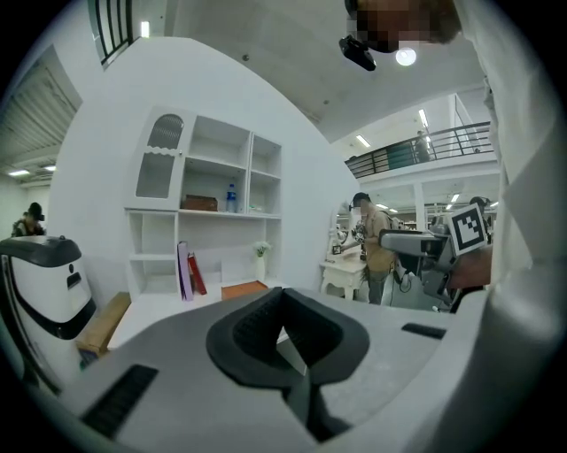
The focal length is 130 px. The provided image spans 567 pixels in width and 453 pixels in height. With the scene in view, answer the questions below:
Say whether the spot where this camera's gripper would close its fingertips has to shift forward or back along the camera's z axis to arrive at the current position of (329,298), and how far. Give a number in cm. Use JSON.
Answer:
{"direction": "back", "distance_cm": 2.3}

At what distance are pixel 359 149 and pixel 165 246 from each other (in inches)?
243.08

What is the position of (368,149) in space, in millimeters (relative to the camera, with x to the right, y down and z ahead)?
(3279, -2846, 4212)

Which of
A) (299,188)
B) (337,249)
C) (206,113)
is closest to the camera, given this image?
(206,113)

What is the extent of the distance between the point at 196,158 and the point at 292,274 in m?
1.31

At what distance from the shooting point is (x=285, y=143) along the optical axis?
4.460 feet

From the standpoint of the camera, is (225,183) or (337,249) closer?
(225,183)

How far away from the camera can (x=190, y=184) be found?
2.741 feet

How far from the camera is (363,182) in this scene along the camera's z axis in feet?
13.75

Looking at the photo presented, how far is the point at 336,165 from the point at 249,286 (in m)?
2.07

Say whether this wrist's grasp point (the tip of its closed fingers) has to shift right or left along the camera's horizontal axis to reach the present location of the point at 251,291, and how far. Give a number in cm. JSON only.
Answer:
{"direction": "left", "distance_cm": 18.9}

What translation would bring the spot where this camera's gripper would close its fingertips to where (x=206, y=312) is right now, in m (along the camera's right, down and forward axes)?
(-0.053, -0.001, -0.046)

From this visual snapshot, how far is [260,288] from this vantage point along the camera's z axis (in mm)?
742

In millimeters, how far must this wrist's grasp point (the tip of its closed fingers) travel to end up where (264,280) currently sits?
1016

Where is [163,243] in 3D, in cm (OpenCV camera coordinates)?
(-83.7, 13.9, 74.3)

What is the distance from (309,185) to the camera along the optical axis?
1539mm

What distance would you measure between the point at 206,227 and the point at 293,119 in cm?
166.7

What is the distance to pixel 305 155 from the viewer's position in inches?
60.25

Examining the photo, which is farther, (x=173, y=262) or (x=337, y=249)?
(x=337, y=249)

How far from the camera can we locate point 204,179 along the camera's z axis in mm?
897

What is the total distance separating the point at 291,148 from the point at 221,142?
2.540ft

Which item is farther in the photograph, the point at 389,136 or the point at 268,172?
the point at 389,136

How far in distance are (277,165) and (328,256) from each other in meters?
1.27

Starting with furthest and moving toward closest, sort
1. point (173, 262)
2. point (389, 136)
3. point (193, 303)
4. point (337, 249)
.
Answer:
point (389, 136) > point (337, 249) > point (173, 262) > point (193, 303)

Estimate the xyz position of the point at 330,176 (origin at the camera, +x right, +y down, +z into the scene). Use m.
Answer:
(0.677, -0.692, 1.818)

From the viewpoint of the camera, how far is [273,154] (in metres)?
1.14

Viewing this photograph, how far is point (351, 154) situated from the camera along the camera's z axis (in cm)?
464.0
